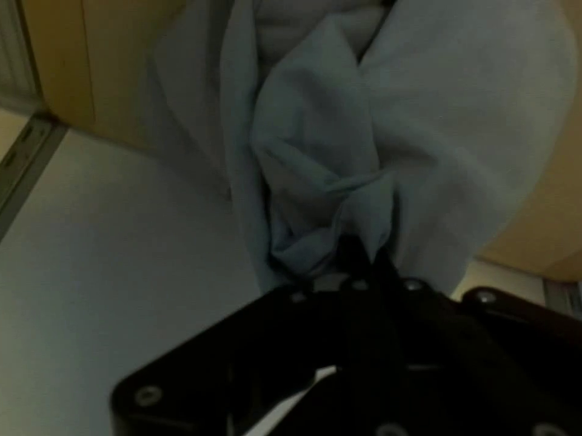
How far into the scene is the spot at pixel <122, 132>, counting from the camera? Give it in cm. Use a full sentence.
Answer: The spot at pixel <122, 132> sits 47.8 centimetres from the camera.
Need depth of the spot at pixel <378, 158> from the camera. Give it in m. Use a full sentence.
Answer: Measured from the camera, the spot at pixel <378, 158> is 0.170 metres away.
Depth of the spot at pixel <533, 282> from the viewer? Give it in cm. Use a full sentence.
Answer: Looking through the camera, the spot at pixel <533, 282> is about 55.9 centimetres away.
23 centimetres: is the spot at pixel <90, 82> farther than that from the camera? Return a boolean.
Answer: True
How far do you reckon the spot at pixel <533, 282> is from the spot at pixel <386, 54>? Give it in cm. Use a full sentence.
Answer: The spot at pixel <533, 282> and the spot at pixel <386, 54> sit about 49.2 centimetres from each other.
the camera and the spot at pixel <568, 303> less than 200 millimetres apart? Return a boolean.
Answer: False
